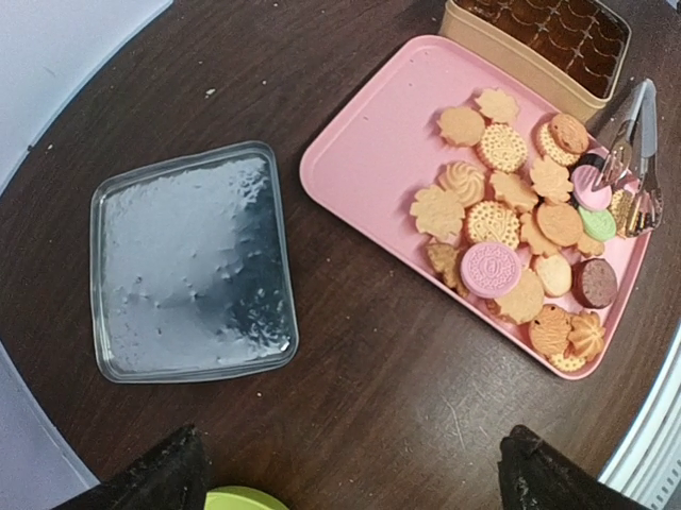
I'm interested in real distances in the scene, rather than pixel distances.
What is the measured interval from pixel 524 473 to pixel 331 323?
202mm

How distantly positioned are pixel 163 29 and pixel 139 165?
194 mm

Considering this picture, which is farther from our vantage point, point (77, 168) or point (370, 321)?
point (77, 168)

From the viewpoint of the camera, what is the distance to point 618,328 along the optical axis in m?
0.266

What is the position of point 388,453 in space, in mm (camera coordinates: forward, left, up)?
(251, -30, -145)

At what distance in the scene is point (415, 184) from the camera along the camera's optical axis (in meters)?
0.285

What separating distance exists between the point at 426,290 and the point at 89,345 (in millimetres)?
302

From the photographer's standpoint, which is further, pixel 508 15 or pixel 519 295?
pixel 508 15

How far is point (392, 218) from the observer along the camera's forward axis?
11.00 inches

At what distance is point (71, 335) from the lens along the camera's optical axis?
26.4 cm

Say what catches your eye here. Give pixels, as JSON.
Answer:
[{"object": "clear plastic tray", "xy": [186, 266]}]

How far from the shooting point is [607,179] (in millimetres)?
268

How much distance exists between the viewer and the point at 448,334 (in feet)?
0.876

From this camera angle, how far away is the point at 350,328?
268 millimetres

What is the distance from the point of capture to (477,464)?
24.8cm

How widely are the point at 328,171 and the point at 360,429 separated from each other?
0.678 ft

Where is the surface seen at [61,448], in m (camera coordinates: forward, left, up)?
(0.244, 0.287, -0.182)
